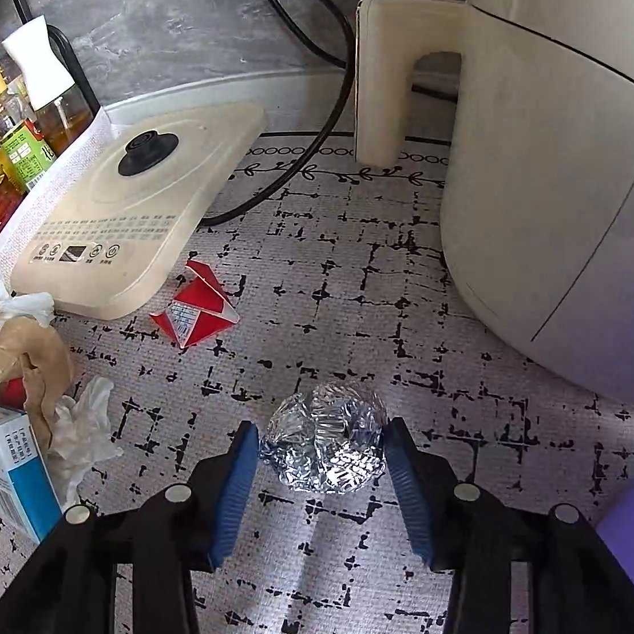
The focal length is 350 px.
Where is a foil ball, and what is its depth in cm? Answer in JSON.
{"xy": [321, 443], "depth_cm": 11.1}
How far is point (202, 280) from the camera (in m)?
0.182
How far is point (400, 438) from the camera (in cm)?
10.4
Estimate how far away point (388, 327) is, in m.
0.168
